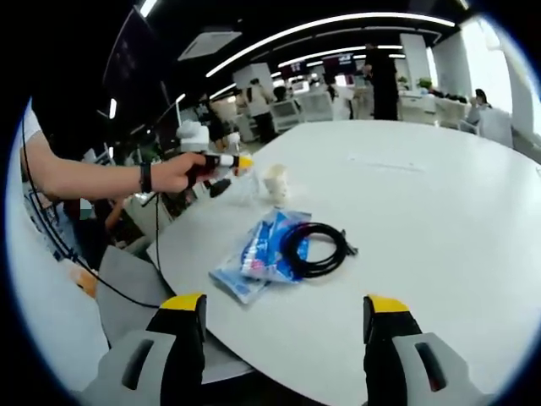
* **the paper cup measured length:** 0.103 m
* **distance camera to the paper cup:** 0.411 m
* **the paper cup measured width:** 0.053 m
